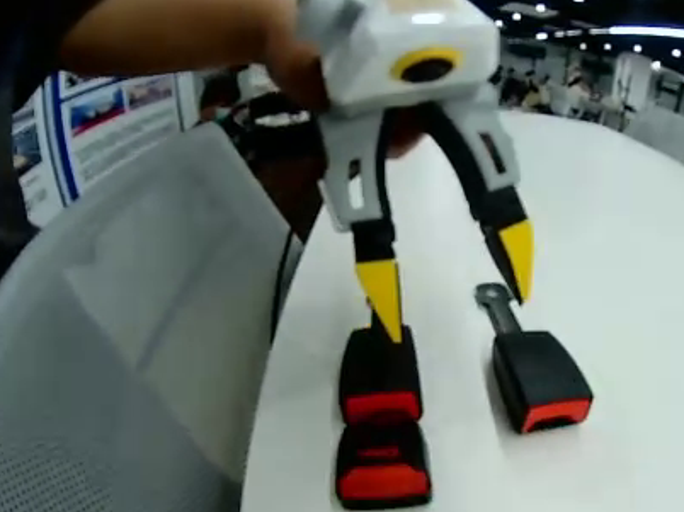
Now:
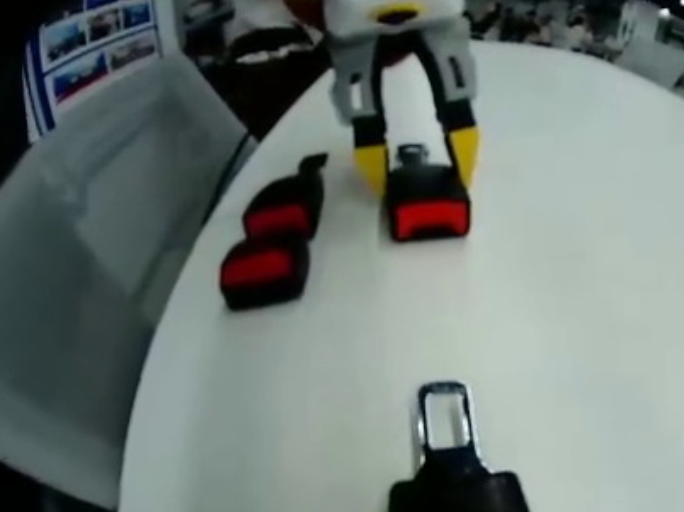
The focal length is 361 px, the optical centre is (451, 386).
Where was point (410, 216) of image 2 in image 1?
[540, 413]
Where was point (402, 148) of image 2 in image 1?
[483, 285]
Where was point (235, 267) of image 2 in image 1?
[356, 479]
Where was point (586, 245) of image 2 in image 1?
[674, 416]
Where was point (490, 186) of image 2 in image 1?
[581, 343]
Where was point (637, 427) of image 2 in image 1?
out of view
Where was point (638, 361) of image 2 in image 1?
out of view
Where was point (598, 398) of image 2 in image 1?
out of view
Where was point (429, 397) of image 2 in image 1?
out of view
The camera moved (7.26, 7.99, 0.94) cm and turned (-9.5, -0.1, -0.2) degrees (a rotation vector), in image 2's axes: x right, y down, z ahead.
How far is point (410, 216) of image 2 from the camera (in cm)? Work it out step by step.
In image 1: (540, 413)
Lens distortion: too large to triangulate
Depth ~ 19.2 cm
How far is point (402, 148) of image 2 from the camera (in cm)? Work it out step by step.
In image 1: (483, 285)
Lens distortion: too large to triangulate
Depth ~ 27.2 cm
